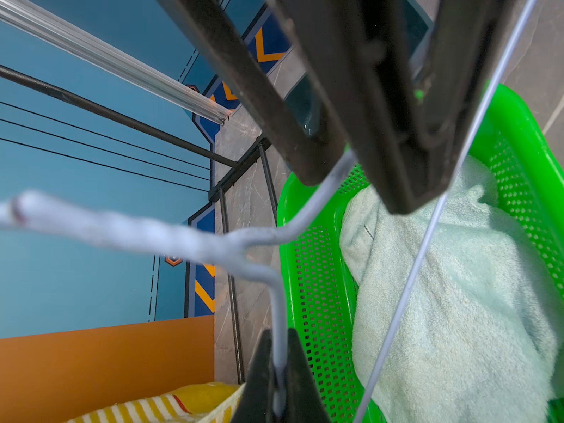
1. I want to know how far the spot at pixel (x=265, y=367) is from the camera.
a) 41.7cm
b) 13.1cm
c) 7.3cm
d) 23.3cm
c
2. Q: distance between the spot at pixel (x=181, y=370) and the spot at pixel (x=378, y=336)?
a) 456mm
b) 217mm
a
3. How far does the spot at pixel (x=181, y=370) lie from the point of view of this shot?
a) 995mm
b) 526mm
b
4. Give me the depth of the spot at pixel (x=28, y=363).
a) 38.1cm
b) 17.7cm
a
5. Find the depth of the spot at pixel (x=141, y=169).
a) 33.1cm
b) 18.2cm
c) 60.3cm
c
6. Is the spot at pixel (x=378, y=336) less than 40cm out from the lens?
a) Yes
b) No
a
